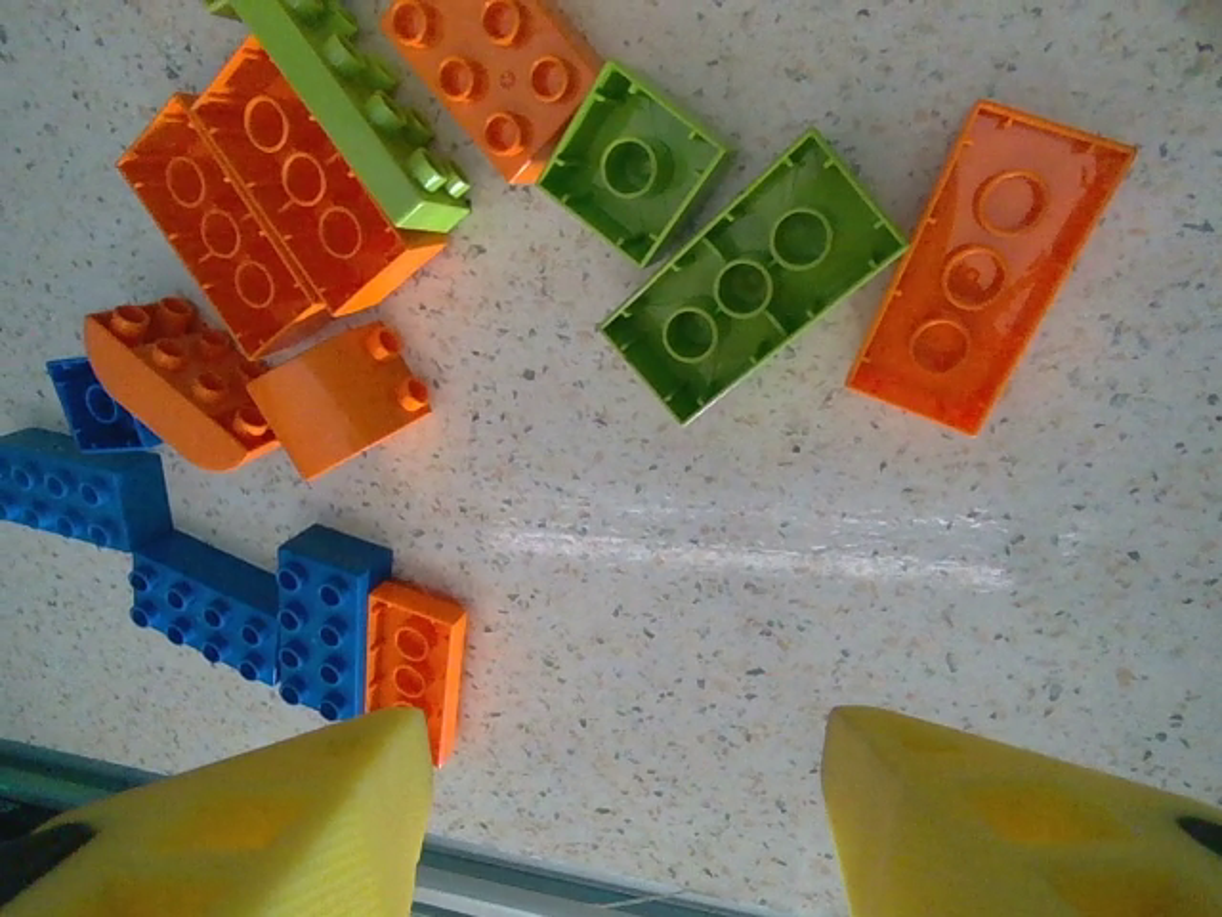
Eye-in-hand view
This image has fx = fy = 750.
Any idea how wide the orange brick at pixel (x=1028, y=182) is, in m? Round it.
Around 0.03 meters.
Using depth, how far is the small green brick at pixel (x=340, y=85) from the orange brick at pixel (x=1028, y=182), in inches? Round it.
Around 6 inches.
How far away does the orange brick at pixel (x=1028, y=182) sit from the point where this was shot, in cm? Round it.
Around 15 centimeters.
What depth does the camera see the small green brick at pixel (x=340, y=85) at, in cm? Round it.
Around 17 centimeters.
